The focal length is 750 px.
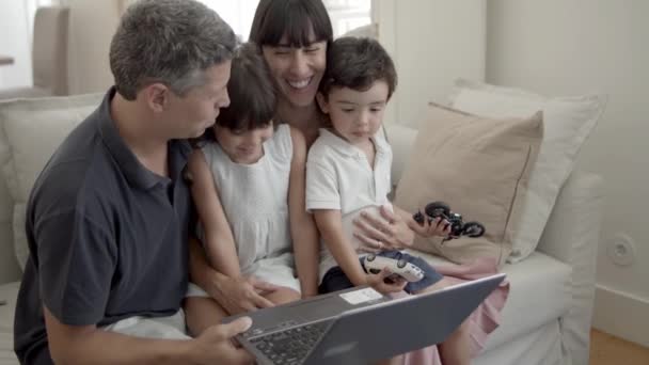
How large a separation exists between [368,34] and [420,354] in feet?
3.31

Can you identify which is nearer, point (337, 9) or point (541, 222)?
point (541, 222)

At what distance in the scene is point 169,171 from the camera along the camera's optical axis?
57.6 inches

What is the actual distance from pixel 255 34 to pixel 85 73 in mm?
3731

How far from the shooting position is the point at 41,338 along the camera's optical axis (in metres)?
1.41

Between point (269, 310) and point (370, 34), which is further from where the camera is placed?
point (370, 34)

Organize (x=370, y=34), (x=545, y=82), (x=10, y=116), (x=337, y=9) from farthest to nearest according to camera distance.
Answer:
(x=337, y=9)
(x=545, y=82)
(x=370, y=34)
(x=10, y=116)

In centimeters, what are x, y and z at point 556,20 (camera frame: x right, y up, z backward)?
(79, 55, -254)

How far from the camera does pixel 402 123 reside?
3.07 m

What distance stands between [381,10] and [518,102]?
42.4 inches

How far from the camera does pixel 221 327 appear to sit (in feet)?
4.15

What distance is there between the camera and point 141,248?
1.36 meters

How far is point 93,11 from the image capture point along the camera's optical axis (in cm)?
493

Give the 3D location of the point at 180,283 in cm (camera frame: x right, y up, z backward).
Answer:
(-29, -20, -152)

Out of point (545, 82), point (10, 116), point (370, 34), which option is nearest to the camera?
point (10, 116)

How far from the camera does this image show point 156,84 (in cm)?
125

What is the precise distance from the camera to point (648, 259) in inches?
94.2

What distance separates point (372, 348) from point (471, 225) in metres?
0.67

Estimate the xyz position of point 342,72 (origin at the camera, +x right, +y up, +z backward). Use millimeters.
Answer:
(39, 244, -1651)

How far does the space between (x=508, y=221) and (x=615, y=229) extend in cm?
72

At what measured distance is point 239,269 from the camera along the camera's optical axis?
1574mm

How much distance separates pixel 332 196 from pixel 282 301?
25 cm

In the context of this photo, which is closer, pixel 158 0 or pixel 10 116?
pixel 158 0
